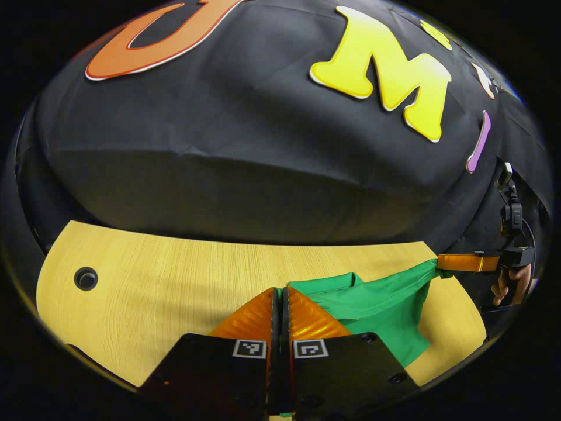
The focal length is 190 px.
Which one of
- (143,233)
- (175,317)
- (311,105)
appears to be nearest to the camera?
(175,317)

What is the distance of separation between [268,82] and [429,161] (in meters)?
0.392

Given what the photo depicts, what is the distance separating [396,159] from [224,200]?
1.065ft

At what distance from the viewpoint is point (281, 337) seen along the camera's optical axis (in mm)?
77

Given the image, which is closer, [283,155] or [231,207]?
[283,155]

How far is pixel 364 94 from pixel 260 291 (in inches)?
15.19

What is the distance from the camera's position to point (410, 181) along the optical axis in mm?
346

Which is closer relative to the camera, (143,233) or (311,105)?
(311,105)

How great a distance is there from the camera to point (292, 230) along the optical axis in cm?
35.7

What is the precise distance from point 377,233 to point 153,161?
0.499 metres

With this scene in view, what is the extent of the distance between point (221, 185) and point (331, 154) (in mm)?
176

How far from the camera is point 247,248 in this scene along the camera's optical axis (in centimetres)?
33.6

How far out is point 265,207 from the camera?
12.23 inches

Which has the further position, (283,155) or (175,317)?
(283,155)

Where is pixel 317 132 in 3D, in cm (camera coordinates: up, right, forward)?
(12.9, 5.3, 24.7)

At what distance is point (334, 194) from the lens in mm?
320

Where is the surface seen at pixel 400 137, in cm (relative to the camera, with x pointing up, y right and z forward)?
(15.6, 22.1, 27.0)

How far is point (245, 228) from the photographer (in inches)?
13.05

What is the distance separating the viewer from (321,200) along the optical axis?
12.72 inches

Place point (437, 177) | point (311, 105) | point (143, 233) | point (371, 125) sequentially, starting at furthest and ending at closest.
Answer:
point (437, 177), point (143, 233), point (371, 125), point (311, 105)

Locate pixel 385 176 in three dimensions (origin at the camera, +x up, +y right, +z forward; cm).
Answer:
(7.6, 20.4, 31.6)

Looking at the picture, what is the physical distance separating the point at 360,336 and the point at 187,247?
0.311m

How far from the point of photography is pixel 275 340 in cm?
7.4
